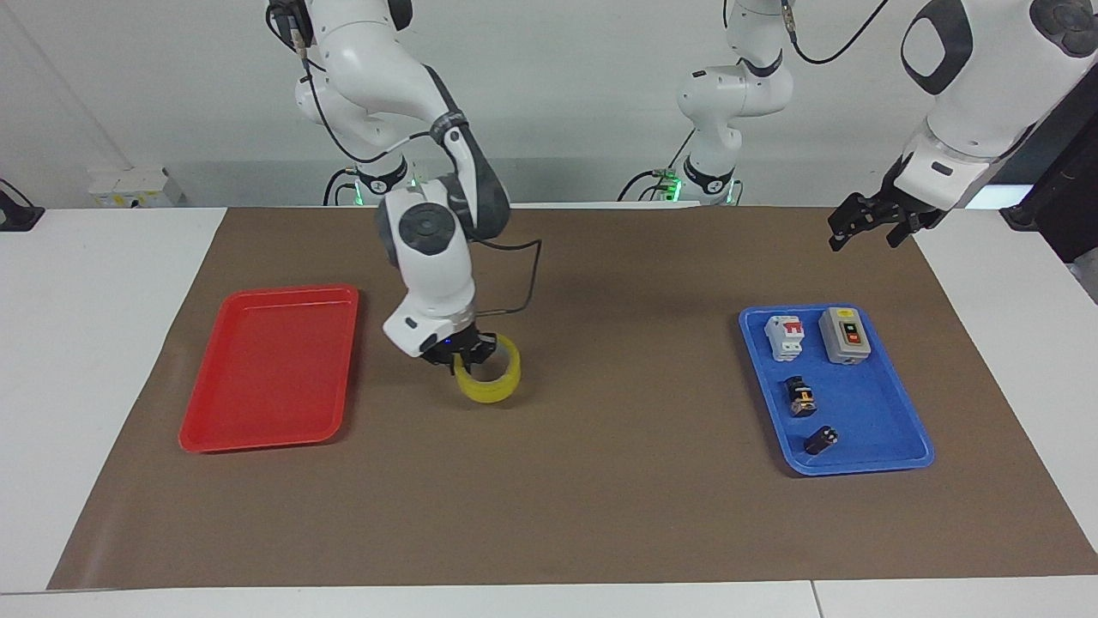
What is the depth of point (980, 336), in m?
1.063
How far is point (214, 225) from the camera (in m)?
1.192
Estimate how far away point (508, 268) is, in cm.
114.0
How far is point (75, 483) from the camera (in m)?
0.850
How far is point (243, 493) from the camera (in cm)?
84.6
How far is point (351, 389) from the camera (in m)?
0.954
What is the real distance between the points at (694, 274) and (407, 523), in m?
0.743
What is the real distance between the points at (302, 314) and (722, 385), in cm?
82.8
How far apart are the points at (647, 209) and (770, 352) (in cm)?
44.5
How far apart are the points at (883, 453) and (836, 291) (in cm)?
35.3
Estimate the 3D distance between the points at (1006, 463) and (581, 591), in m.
0.768
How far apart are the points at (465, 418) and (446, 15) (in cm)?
116.9
